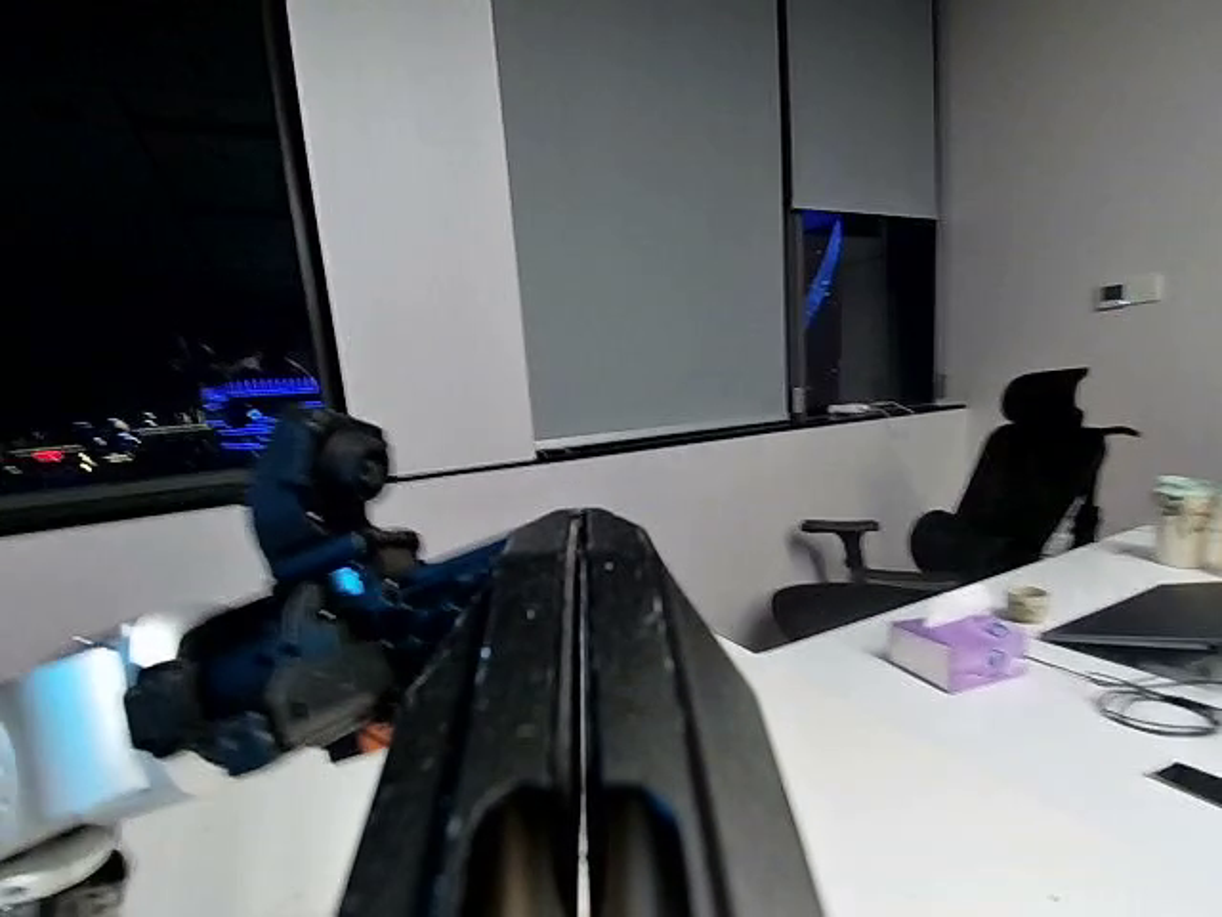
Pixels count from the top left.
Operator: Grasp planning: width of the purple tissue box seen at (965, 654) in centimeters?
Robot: roughly 7.7 centimetres
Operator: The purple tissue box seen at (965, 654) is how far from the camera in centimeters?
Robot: roughly 66.3 centimetres
